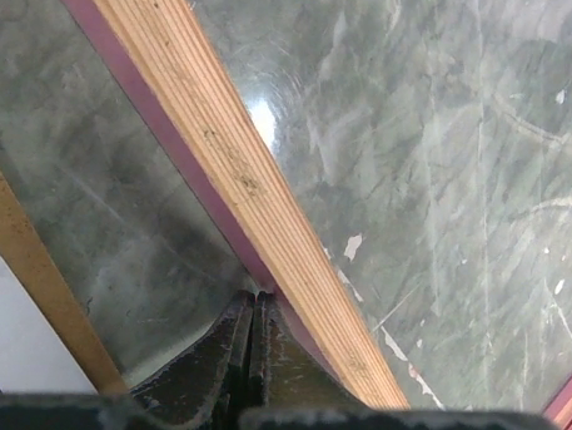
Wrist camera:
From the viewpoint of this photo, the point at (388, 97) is one hundred sixty-five millimetres away.
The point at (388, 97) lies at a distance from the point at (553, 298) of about one hundred fifty-seven millimetres.
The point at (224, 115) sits one hundred twenty-three millimetres from the camera.
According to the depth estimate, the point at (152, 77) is one hundred thirteen millimetres from the camera.
